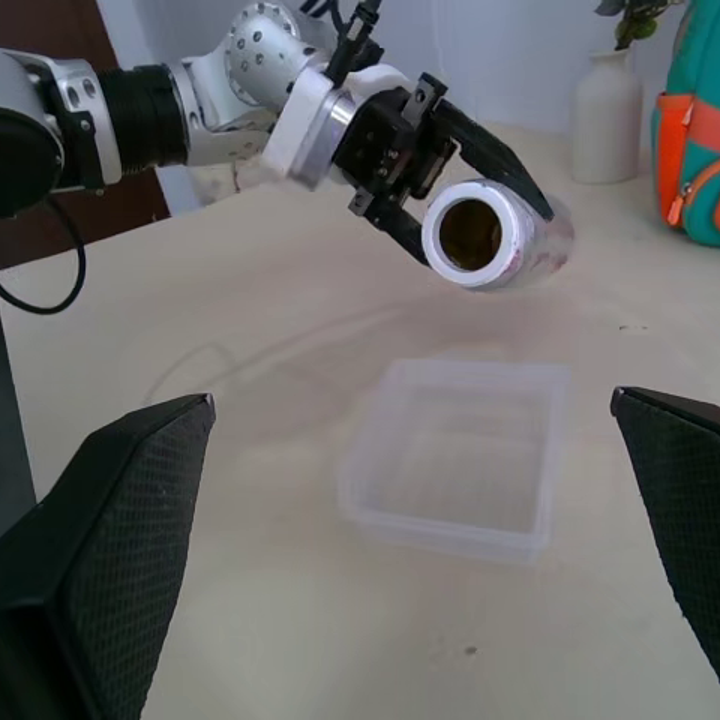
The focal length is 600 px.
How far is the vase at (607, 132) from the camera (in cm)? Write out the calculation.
Physical span ≈ 13.3 cm
Edges: (607, 53), (607, 182)
Apparent span = 182 - 53 = 129 px
Depth = focal length · physical span / apparent span = 600 · 13.3 / 129 = 61.9 cm
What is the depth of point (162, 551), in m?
0.078
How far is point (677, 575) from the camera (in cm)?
8.3
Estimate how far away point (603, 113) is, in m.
0.643
